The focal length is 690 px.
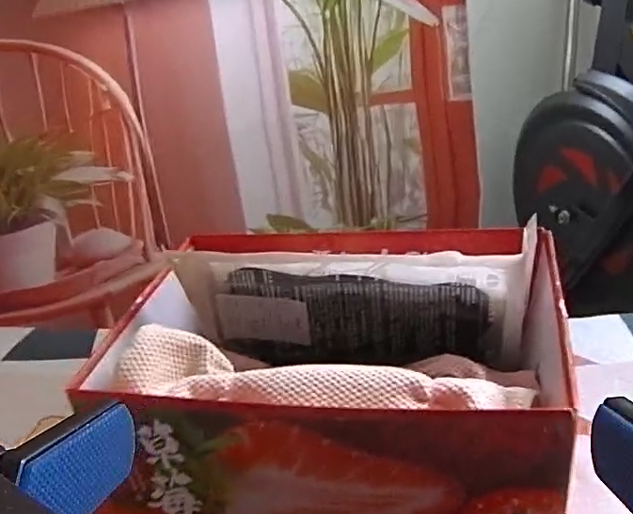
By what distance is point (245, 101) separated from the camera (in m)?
0.956

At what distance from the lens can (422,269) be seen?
522 millimetres

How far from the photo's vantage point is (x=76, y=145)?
2.925 feet

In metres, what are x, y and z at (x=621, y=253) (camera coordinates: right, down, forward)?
(0.557, -0.004, 1.211)

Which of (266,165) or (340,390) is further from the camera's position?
(266,165)

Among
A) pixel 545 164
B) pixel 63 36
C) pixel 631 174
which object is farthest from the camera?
pixel 545 164

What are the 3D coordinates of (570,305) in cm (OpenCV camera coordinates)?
(51.9, 10.3, 138.3)

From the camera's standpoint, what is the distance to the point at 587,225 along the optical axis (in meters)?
1.263

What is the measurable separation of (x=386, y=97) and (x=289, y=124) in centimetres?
15.4

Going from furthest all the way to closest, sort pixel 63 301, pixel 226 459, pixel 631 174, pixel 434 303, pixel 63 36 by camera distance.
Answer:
pixel 631 174
pixel 63 301
pixel 63 36
pixel 434 303
pixel 226 459

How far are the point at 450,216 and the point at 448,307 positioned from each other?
645mm

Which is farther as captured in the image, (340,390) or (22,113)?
(22,113)

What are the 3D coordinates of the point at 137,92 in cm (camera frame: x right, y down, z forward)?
(-23.8, -21.6, 89.8)

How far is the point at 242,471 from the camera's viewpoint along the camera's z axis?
0.420m

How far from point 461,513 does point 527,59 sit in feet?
4.274

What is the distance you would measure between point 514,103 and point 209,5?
2.834ft

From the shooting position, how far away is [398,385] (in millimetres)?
430

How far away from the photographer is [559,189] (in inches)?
52.59

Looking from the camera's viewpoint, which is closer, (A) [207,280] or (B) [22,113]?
(A) [207,280]

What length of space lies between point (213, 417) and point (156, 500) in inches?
3.96

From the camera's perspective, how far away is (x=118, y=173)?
36.67 inches

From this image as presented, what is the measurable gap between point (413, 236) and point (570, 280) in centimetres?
88.2

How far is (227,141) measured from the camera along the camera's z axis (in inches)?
38.22
